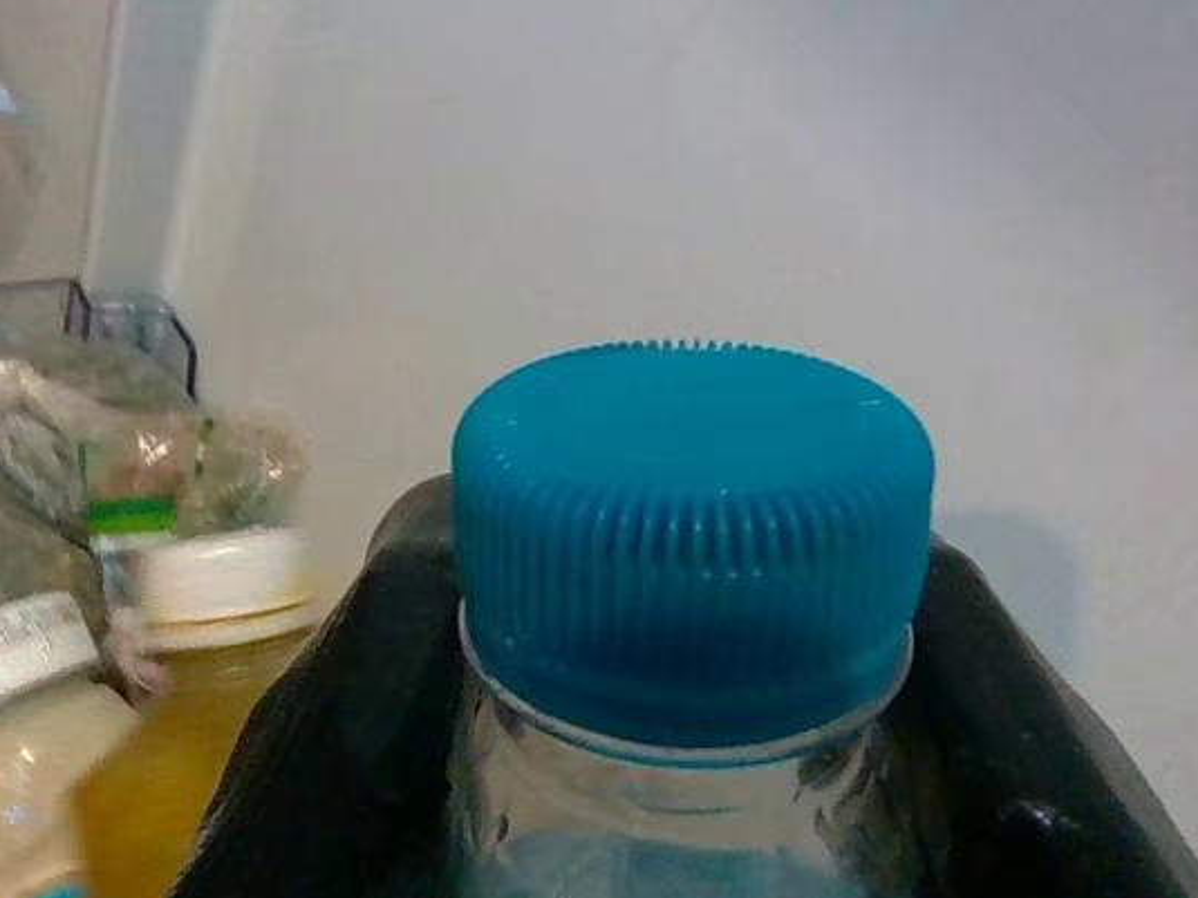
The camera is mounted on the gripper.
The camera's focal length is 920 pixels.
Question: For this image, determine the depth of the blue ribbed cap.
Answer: The distance from the camera to the blue ribbed cap is 6 cm.

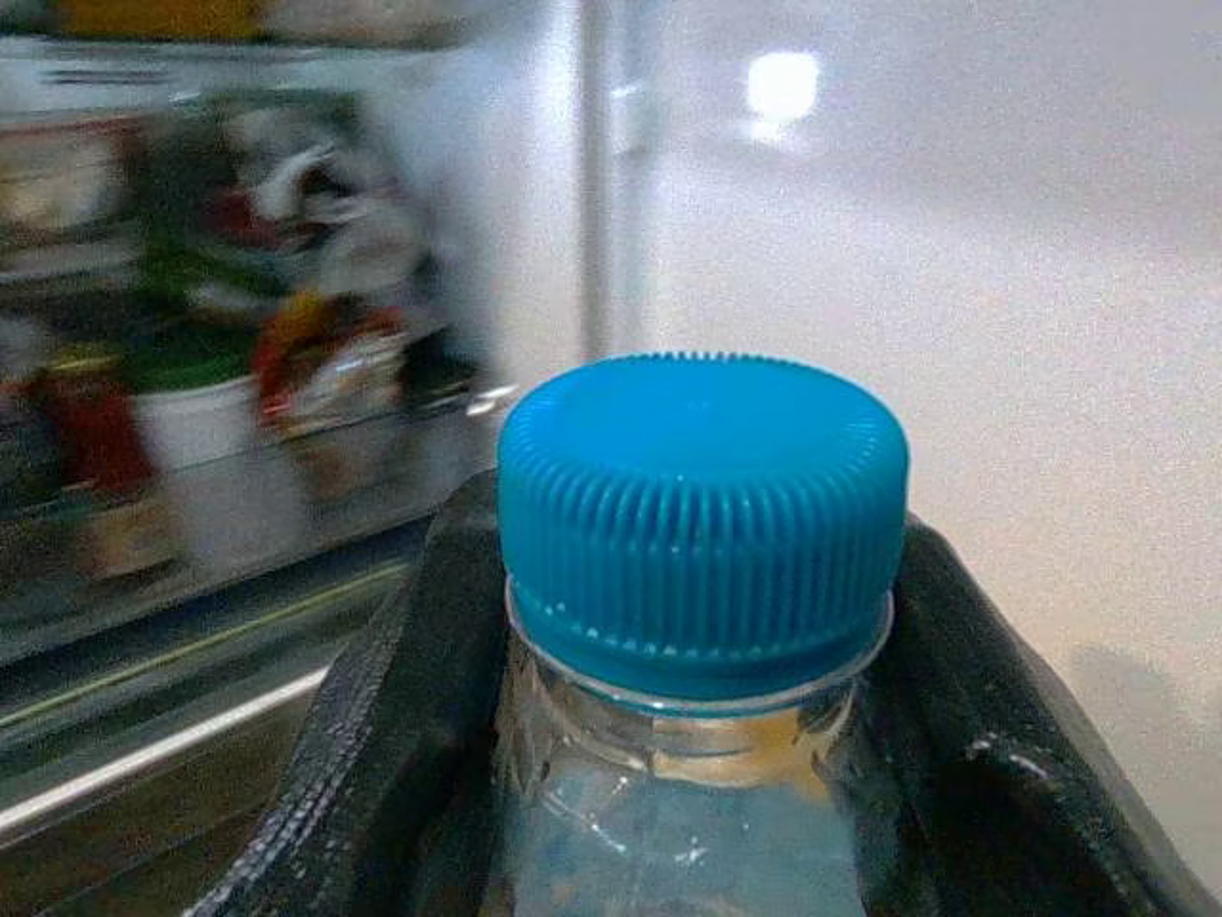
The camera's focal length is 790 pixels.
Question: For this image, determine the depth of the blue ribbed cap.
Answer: The distance from the camera to the blue ribbed cap is 6 cm.

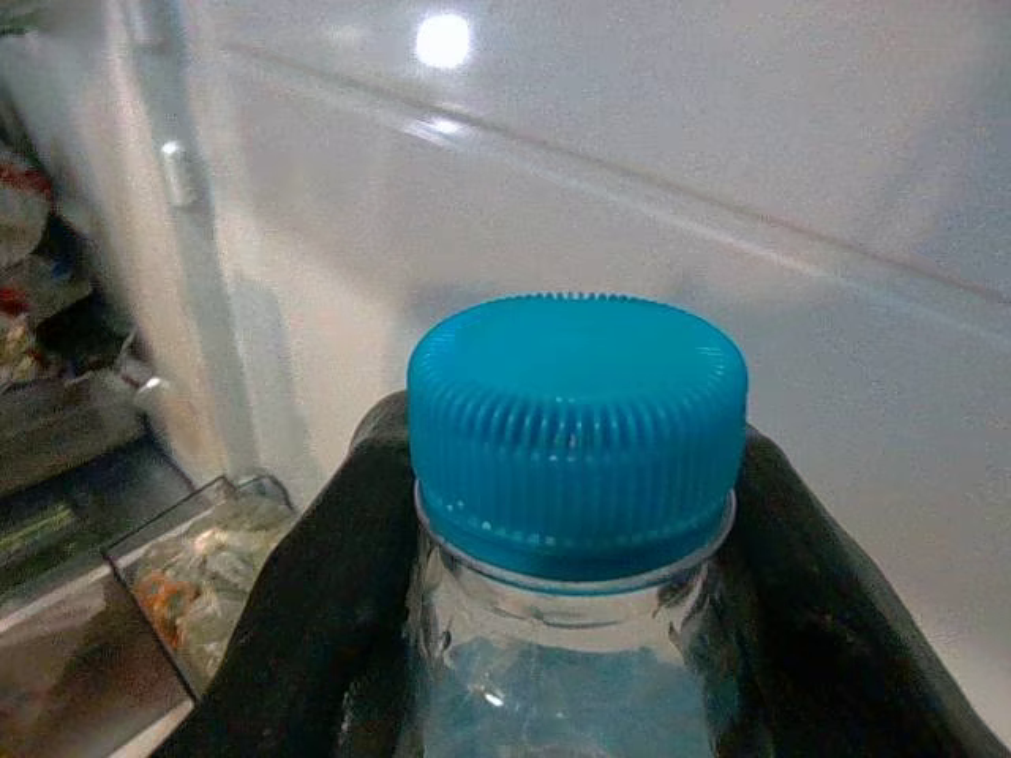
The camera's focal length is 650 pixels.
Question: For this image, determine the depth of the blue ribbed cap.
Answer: The distance from the camera to the blue ribbed cap is 6 cm.

